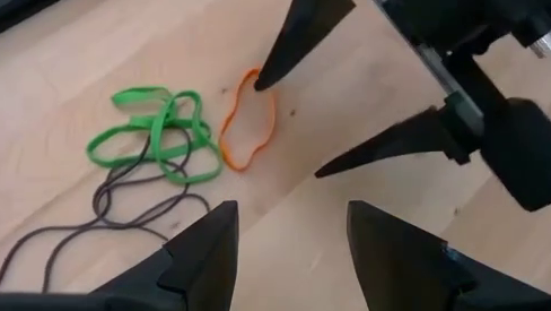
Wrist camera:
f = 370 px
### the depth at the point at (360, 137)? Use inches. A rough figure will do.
11 in

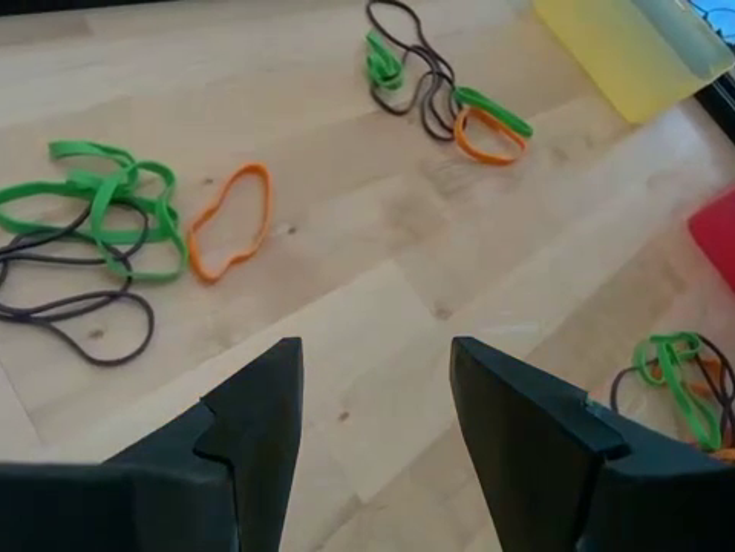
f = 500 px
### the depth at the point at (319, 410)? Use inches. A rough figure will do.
9 in

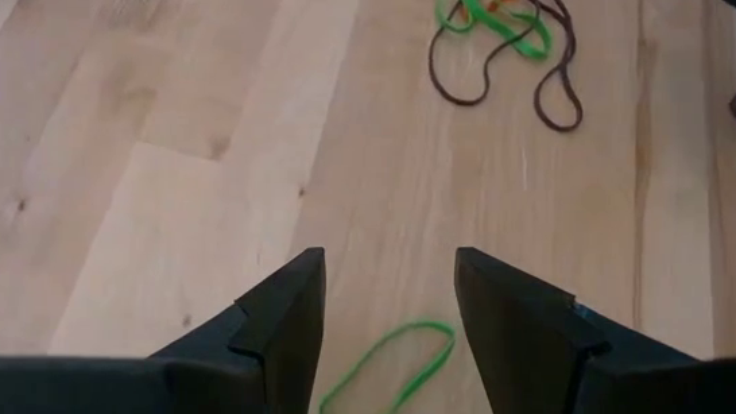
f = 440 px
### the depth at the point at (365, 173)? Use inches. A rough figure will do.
9 in

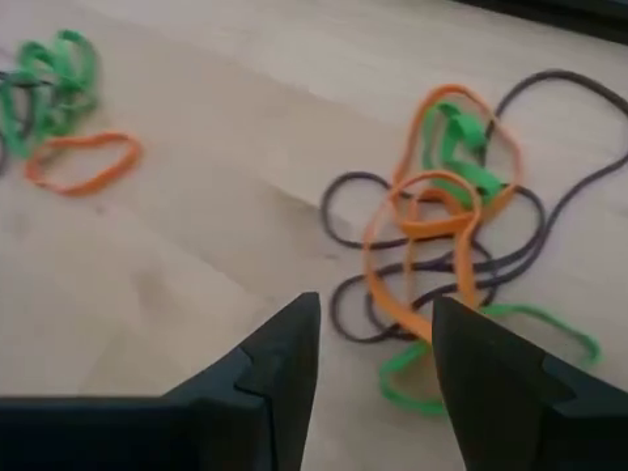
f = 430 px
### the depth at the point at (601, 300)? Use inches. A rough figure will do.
6 in

